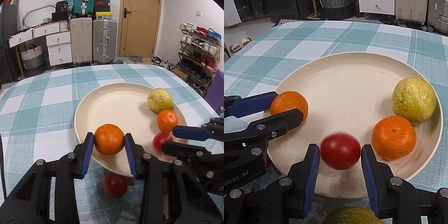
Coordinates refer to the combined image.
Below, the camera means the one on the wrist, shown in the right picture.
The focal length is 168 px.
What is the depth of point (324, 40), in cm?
35.7
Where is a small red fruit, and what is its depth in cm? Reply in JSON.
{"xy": [340, 151], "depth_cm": 11.8}
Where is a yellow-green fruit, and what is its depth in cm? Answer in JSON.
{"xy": [414, 100], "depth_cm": 15.2}
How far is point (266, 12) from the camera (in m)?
2.096
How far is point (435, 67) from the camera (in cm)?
25.5
